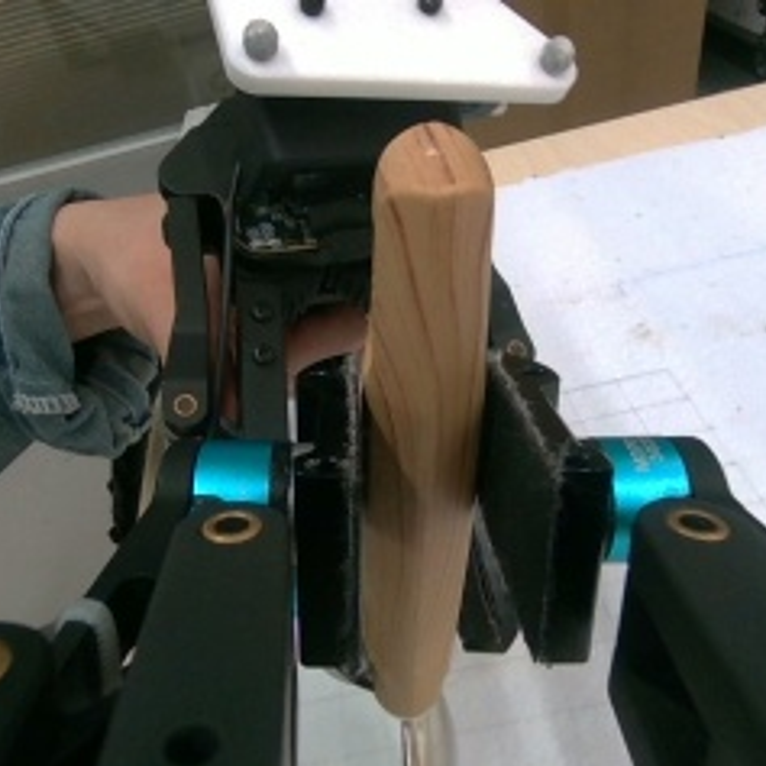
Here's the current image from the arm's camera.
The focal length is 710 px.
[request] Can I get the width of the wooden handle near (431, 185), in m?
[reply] Approximately 0.014 m.
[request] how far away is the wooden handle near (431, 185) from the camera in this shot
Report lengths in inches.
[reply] It's 3.0 in away.
